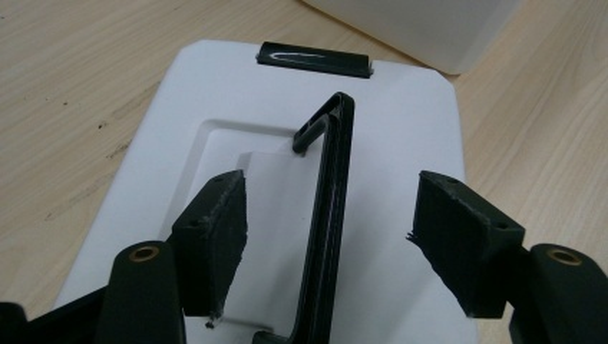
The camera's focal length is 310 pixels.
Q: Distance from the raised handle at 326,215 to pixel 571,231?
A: approximately 0.163 m
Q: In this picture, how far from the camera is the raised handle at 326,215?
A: approximately 0.101 m
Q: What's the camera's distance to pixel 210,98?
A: approximately 0.179 m
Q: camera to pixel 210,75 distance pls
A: approximately 0.187 m
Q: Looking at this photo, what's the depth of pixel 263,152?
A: approximately 0.169 m
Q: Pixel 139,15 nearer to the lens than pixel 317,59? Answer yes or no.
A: no
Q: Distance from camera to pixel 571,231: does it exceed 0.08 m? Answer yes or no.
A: yes
